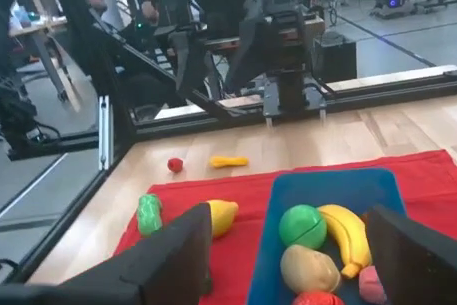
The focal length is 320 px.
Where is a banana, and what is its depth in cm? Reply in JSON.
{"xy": [346, 225], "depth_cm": 32.2}
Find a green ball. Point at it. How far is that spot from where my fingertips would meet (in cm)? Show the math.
Where the fingertips would meet: pixel (294, 223), depth ≈ 10.9 cm
Green ball: pixel (301, 226), depth ≈ 31.8 cm
Ahead = object depth − fingertip depth = 31.8 − 10.9 = 20.9 cm
Right of the fingertips ≈ 2.8 cm
Down from the fingertips ≈ 3.8 cm
Straight-line distance = √(ahead² + right² + down²) = √(20.9² + 2.8² + 3.8²) = 21.4 cm
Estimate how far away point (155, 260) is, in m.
0.066
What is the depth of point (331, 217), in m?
0.336
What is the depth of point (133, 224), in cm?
43.5
